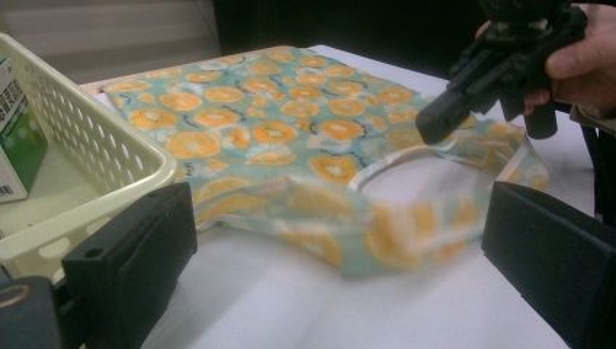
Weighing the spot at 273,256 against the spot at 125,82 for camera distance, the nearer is the spot at 273,256.
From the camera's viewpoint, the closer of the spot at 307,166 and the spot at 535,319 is the spot at 535,319.
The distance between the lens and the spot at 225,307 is 17.5 centimetres.
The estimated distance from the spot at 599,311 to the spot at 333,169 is 22.6 centimetres.
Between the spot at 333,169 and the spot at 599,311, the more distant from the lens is the spot at 333,169.
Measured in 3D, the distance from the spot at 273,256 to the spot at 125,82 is 33.4 centimetres.
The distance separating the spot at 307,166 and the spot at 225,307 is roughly 14.1 centimetres.
